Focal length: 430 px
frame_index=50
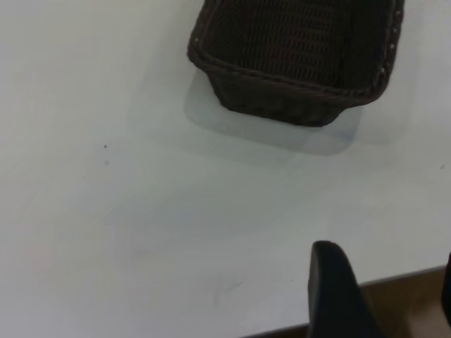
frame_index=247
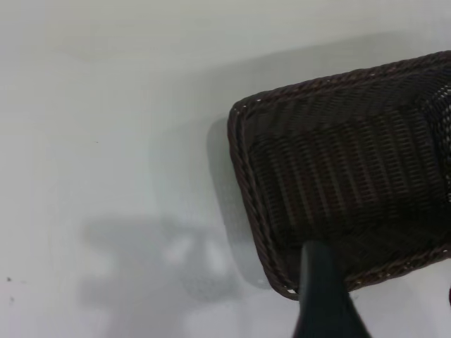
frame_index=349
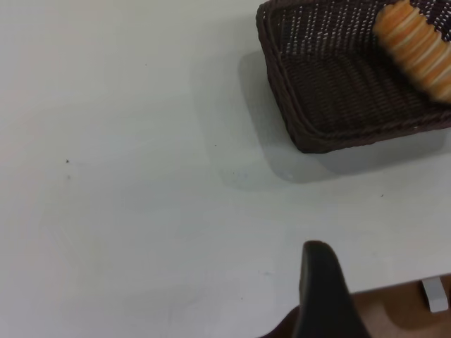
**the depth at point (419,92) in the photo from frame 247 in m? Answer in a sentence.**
The picture puts point (419,92) in the photo from frame 247 at a depth of 0.507 m.

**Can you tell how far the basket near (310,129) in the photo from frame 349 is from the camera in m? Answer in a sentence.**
From the lens, the basket near (310,129) in the photo from frame 349 is about 0.438 m away.

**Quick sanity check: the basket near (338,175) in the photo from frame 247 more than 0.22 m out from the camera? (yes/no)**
Yes

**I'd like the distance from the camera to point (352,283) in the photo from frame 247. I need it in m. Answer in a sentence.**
Point (352,283) in the photo from frame 247 appears at a camera distance of 0.398 m.

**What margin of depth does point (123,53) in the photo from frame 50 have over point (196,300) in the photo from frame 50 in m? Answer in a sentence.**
Along the optical axis, point (123,53) in the photo from frame 50 is offset behind point (196,300) in the photo from frame 50 by 0.138 m.

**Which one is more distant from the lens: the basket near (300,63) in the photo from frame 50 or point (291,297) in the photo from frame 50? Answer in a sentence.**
In terms of distance to the camera, between the basket near (300,63) in the photo from frame 50 and point (291,297) in the photo from frame 50 the larger belongs to the basket near (300,63) in the photo from frame 50.

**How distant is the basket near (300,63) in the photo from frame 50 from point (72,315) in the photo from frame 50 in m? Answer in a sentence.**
A straight line from point (72,315) in the photo from frame 50 to the basket near (300,63) in the photo from frame 50 would be 0.377 m long.

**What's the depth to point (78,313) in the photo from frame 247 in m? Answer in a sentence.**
The picture puts point (78,313) in the photo from frame 247 at a depth of 0.450 m.

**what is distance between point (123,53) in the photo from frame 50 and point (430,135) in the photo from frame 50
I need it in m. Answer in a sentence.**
The direct distance between point (123,53) in the photo from frame 50 and point (430,135) in the photo from frame 50 works out to 0.389 m.

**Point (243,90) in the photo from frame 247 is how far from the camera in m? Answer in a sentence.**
The distance from the camera to point (243,90) in the photo from frame 247 is 0.518 m.

